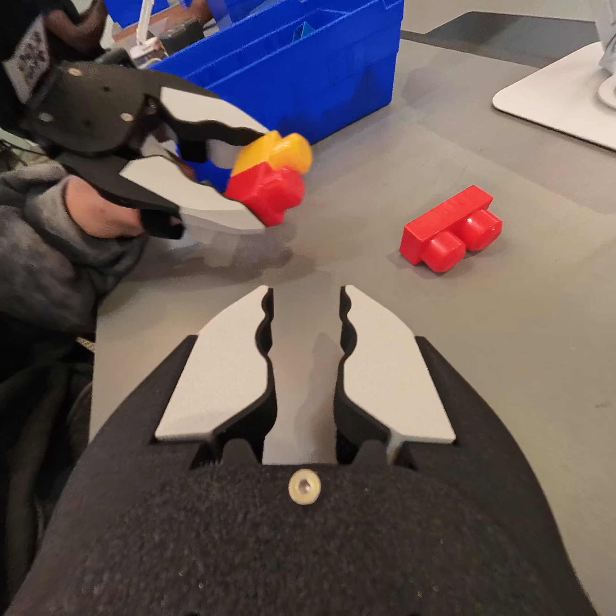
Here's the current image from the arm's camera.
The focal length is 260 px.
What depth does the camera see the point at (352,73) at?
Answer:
30.1 cm
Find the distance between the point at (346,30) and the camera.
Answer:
26.4 cm
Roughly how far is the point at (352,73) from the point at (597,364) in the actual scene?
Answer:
35.9 cm
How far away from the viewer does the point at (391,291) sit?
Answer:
20.3 cm
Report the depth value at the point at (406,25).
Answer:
48.5 cm
